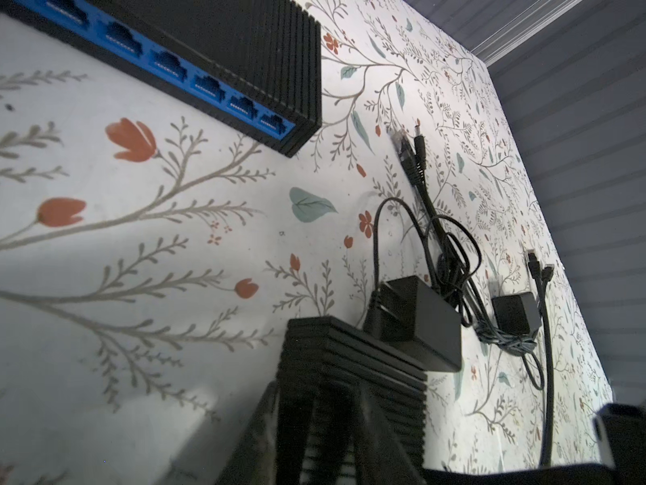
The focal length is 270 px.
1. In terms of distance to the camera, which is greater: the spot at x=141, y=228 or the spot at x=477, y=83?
spot at x=477, y=83
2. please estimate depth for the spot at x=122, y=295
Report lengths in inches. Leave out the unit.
3.3
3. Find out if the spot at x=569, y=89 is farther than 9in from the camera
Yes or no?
yes
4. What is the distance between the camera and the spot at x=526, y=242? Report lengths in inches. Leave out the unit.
17.4
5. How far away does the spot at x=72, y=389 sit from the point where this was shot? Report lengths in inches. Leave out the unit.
2.8
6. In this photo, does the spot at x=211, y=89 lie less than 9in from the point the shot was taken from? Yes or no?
yes
